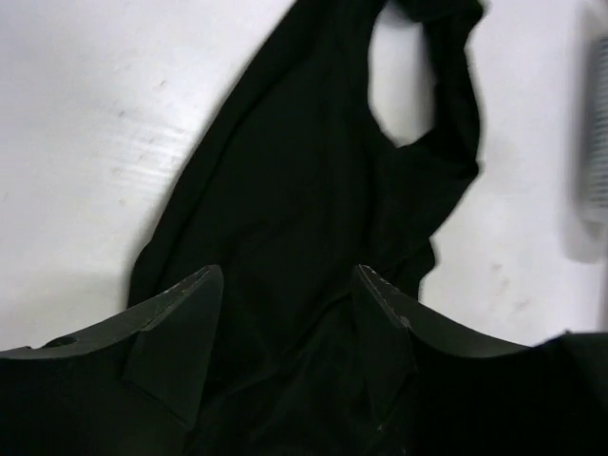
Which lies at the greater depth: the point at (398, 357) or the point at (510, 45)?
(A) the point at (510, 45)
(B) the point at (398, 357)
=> (A)
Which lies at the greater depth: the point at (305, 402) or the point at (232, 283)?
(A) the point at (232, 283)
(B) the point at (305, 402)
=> (B)
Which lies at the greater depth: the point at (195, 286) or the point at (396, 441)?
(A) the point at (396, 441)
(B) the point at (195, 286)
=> (B)
